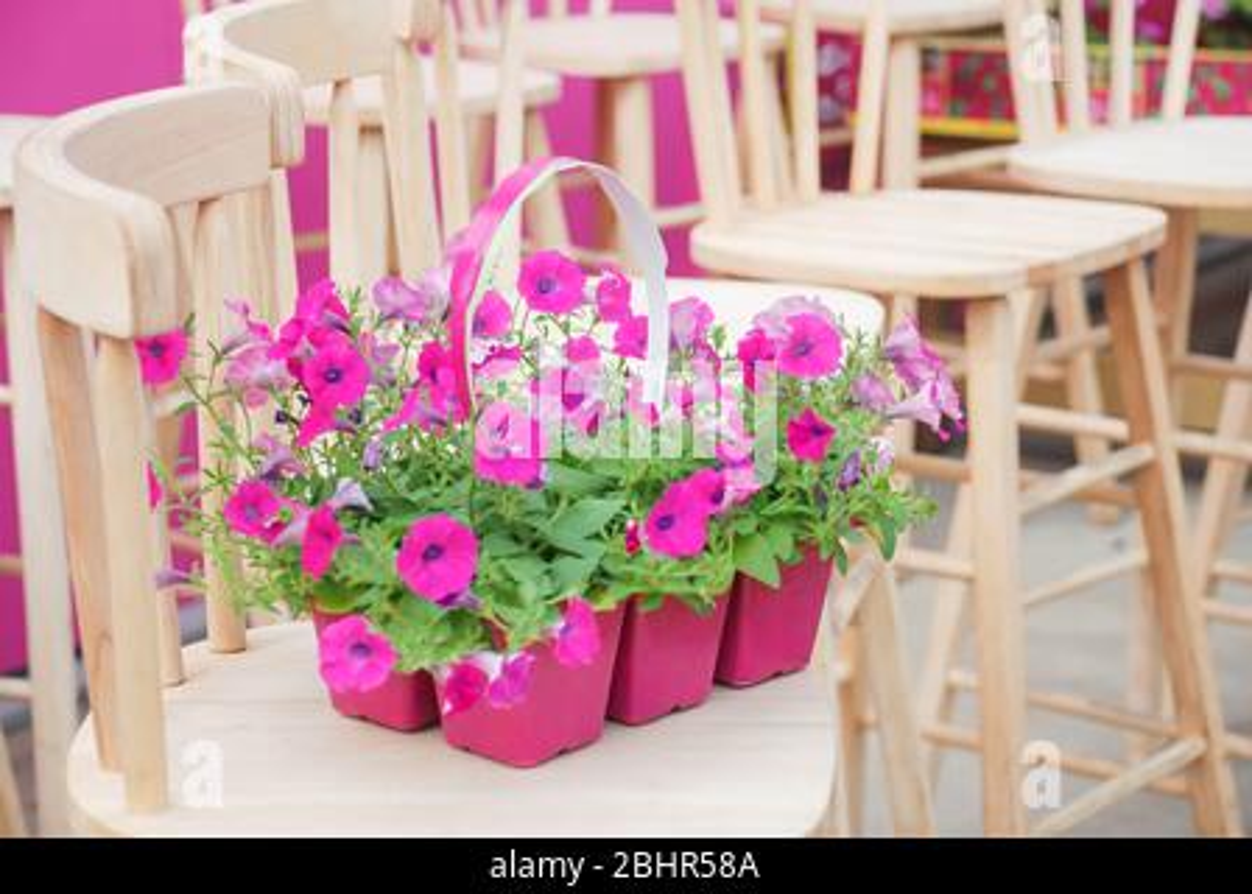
<question>i need the depth for the wooden chair @ [269, 697]</question>
<answer>Around 2.0 metres.</answer>
<question>Along the viewing direction, how far away is the chair leg @ [1169, 546]?</question>
<answer>Around 3.0 metres.</answer>
<question>What distance separates the chair backrest @ [121, 286] from the camera?</question>
<answer>Around 1.6 metres.</answer>
<question>At what distance from the camera does the white carrying handle @ [493, 244] appear?</question>
<answer>Around 1.8 metres.</answer>
<question>Depth of the spot at [345, 146] minus depth of the spot at [635, 509]?</question>
<answer>Around 0.4 metres.</answer>
<question>does the camera sit more than 3.8 metres from the chair seat @ [456, 786]</question>
<answer>Nope.</answer>
<question>How far does the spot at [283, 367] lie from the point of view of this shot?</question>
<answer>Around 1.9 metres.</answer>
